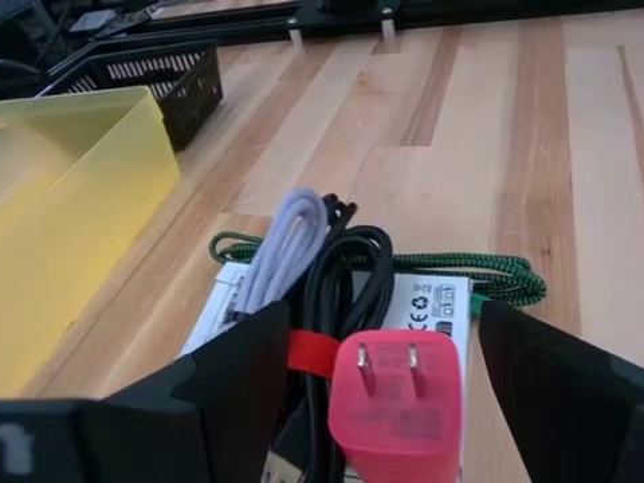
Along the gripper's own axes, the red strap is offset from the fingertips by 2.2 cm to the left, 2.4 cm down and 2.2 cm forward.
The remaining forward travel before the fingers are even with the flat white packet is 6.3 cm.
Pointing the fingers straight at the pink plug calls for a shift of 0.2 cm to the right and 1.9 cm down.
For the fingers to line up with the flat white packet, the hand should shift 2.3 cm to the right.
